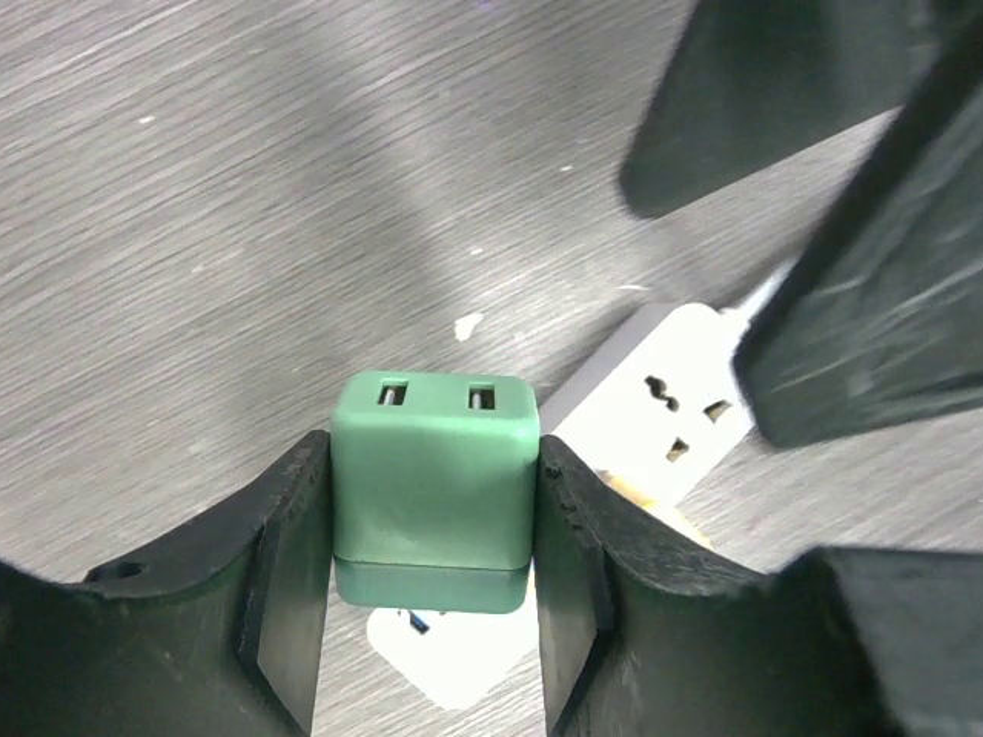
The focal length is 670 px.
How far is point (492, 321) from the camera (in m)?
0.243
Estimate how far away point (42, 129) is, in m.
0.221
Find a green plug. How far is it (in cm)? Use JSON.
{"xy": [432, 430], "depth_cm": 12.2}
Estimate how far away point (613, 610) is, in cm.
7.0
